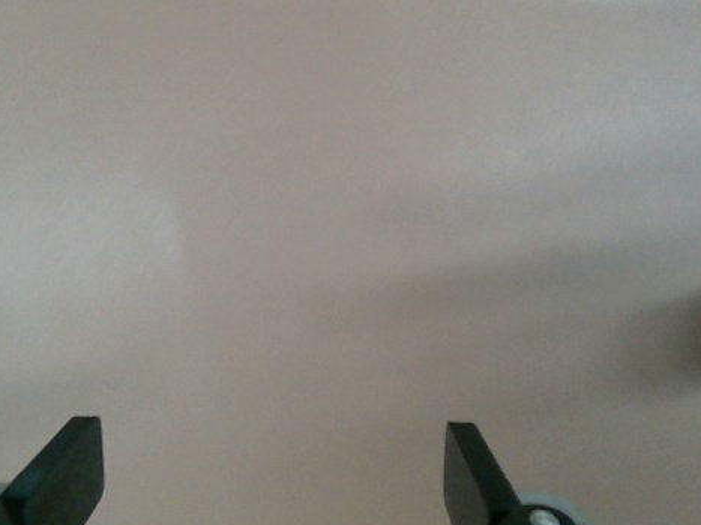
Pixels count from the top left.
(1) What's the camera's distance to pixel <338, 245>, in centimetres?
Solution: Looks like 48.7 centimetres.
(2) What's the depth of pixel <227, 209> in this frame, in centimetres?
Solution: About 47.5 centimetres from the camera.
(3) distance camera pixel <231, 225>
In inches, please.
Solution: I'd estimate 18.8 inches.
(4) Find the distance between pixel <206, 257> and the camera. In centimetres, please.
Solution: 47.6 centimetres.
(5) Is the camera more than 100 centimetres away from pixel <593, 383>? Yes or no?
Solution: No.
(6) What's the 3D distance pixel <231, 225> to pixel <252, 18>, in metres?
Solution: Best guess: 0.172 metres.
